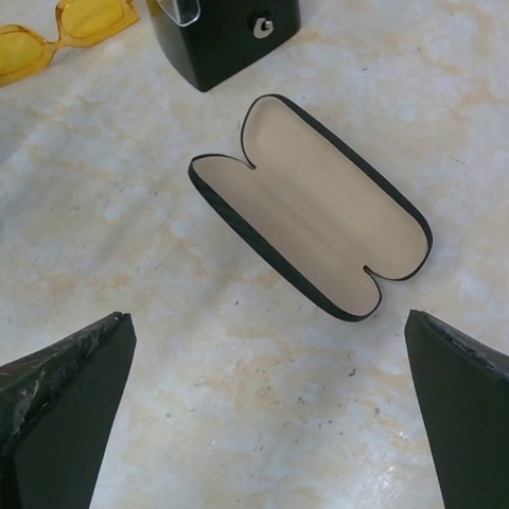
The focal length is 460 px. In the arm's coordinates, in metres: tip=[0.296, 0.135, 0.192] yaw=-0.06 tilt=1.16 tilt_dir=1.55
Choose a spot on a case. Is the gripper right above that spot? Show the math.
Case: pixel (310, 206)
Where the gripper would land: (292, 359)
Error right in the image ≈ 0.013 m
Error up in the image ≈ 0.110 m
Image right, in the arm's axes = (cos(yaw), sin(yaw)) = (cos(-0.06), sin(-0.06)) = (0.998, -0.060)
Image up, in the arm's axes = (-sin(yaw), cos(yaw)) = (0.060, 0.998)
Move = error right · image right + error up · image up = 0.013 · (0.998, -0.060) + 0.110 · (0.060, 0.998) = (0.020, 0.109) m
Goal = tip + move = (0.296, 0.135) + (0.020, 0.109) = (0.316, 0.244) m
Length of the move = √(0.020² + 0.109²) = 0.111 m
Lined up (within 0.02 m)? 0.111 ≥ 0.02, so no
